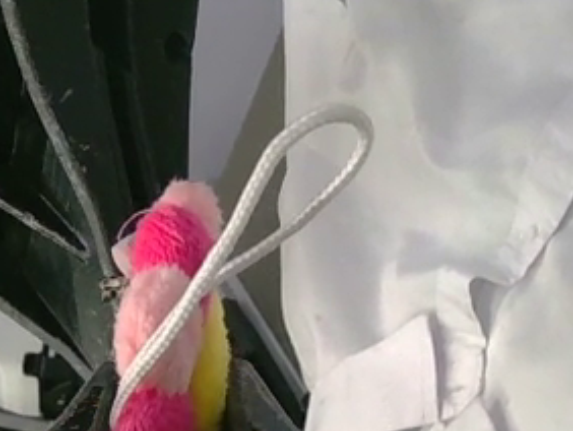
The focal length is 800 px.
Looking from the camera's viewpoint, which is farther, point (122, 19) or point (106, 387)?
point (122, 19)

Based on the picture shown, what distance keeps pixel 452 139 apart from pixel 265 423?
1.010 feet

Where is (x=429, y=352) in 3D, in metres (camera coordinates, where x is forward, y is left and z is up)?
(0.367, -0.064, -0.063)

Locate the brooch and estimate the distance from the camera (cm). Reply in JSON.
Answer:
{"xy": [167, 385], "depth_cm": 11.0}

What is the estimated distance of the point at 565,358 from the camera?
300 mm

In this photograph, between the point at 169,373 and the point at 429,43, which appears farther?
the point at 429,43

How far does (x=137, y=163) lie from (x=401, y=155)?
0.28 m

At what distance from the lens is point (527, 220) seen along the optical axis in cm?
35.0

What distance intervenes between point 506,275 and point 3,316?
27.6 cm

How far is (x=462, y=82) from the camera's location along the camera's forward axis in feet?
1.36

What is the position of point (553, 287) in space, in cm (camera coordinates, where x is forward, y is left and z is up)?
(32.0, -10.3, -2.8)

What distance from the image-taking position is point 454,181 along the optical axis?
391 millimetres

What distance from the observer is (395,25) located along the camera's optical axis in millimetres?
468

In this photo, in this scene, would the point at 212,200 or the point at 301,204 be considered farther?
the point at 301,204

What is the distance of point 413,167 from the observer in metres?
0.42

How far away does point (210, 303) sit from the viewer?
0.395ft

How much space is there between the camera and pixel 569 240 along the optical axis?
0.33 meters

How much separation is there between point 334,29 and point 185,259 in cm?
44.2
